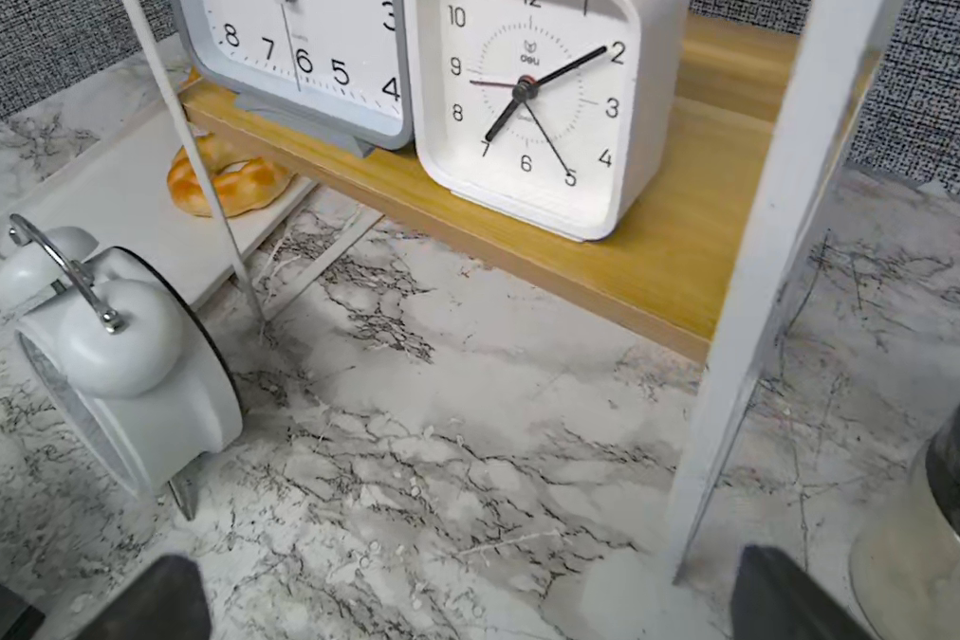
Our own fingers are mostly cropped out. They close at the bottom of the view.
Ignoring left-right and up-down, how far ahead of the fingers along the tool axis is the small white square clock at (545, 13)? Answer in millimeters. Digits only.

149

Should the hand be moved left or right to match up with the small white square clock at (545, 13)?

right

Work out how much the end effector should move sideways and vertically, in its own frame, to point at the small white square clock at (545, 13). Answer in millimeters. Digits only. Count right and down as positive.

23, -55

